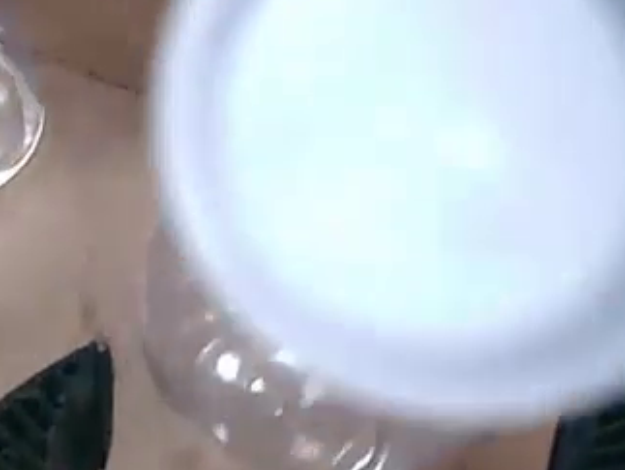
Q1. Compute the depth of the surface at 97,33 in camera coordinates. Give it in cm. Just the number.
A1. 17

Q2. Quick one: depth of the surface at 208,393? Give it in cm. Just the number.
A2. 17

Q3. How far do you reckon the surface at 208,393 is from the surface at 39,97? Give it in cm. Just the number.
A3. 7

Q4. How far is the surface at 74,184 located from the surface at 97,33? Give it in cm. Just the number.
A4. 3

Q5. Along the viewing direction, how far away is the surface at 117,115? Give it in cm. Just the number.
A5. 18

